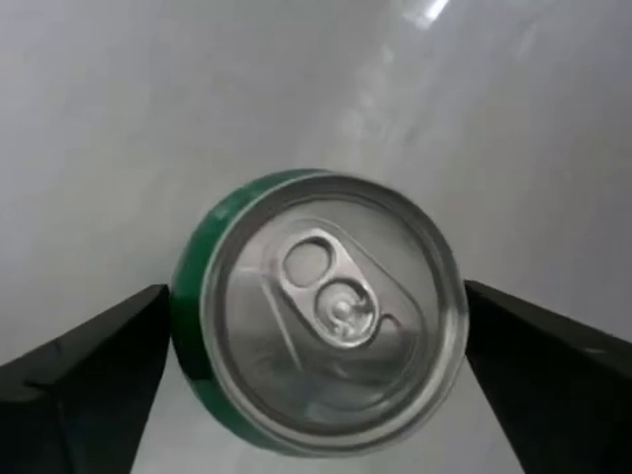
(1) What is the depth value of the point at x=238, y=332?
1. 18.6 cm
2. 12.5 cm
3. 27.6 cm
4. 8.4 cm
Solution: 4.
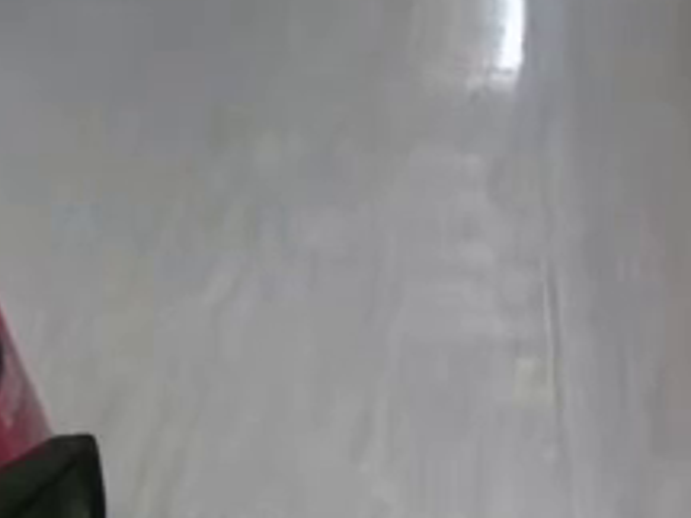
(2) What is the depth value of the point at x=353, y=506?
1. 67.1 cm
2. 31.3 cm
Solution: 2.
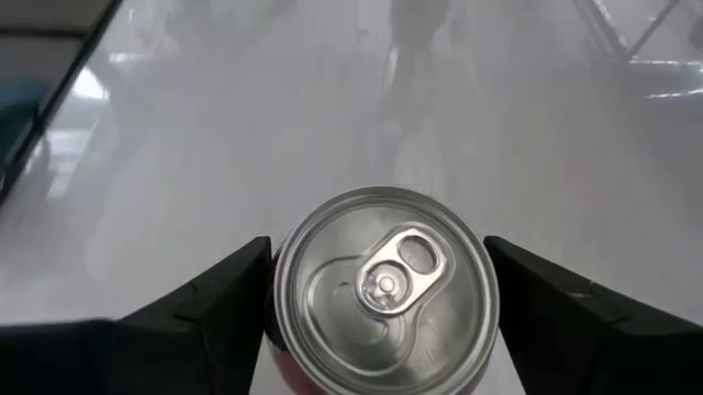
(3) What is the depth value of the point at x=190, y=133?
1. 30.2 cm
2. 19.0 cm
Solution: 1.
